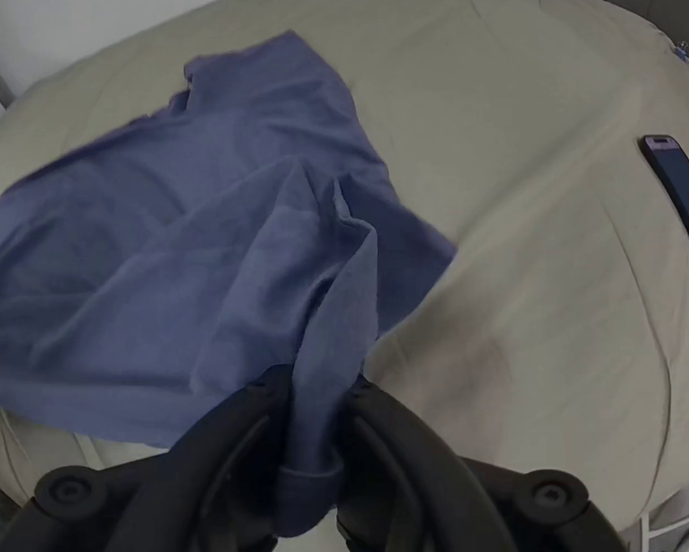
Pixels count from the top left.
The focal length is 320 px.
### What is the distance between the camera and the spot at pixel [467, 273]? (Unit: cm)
18

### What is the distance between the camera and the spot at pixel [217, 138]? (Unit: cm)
25

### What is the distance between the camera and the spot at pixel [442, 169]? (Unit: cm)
22

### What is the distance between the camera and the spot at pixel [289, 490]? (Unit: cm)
8

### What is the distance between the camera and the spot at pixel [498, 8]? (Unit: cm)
36

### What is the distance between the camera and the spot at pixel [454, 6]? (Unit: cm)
37

